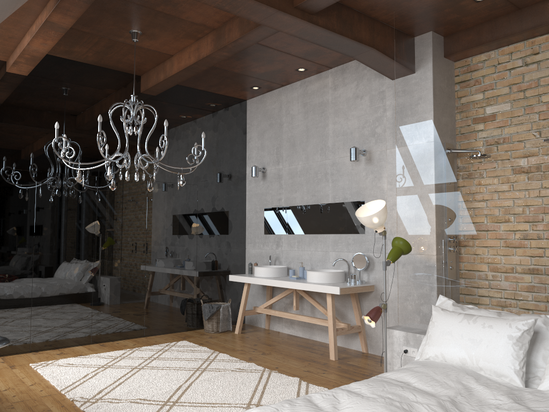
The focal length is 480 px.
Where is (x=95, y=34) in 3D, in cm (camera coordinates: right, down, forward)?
(-186, -178, 493)

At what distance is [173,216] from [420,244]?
3.48 m

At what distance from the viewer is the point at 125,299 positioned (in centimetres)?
591

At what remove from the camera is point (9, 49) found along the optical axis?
4.87 meters

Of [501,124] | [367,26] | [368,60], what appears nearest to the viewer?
[501,124]

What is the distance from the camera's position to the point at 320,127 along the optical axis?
5996 millimetres

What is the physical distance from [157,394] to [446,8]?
13.0 ft

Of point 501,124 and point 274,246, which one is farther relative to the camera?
point 274,246

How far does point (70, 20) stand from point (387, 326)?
4208 millimetres

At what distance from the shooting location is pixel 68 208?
553 centimetres

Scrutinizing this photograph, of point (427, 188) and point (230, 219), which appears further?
point (230, 219)

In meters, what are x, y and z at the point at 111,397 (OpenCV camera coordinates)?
(-1.28, 1.50, 3.71)

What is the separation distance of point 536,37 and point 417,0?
1163mm

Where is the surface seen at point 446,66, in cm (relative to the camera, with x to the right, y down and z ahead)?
(144, -116, 397)

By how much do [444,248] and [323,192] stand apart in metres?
2.22

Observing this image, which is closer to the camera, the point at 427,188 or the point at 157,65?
the point at 427,188

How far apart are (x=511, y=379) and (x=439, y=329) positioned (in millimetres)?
549

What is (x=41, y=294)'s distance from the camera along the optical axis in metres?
5.30

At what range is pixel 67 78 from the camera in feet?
18.4

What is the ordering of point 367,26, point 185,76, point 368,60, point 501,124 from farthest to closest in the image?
point 185,76
point 368,60
point 367,26
point 501,124

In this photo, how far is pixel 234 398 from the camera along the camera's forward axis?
373 cm

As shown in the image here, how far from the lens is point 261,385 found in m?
4.04

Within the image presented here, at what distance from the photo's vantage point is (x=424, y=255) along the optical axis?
406 cm
